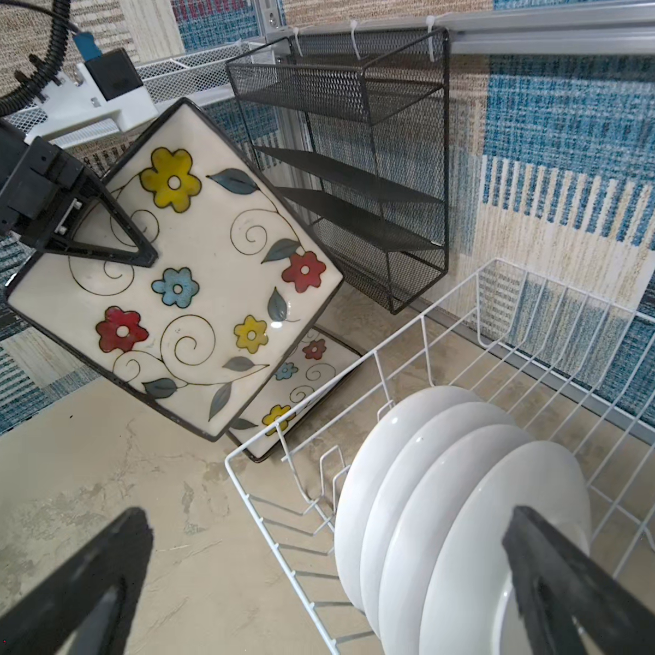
Prompt: To lose sight of the square flowered plate seen at (x=187, y=328) as quickly as possible by panning, which way should the camera go, left or right?
Response: Right.

Prompt: Suppose the lens faces north horizontally: is the square flowered plate seen at (x=187, y=328) more to the east or west of the image centre?
Response: West.

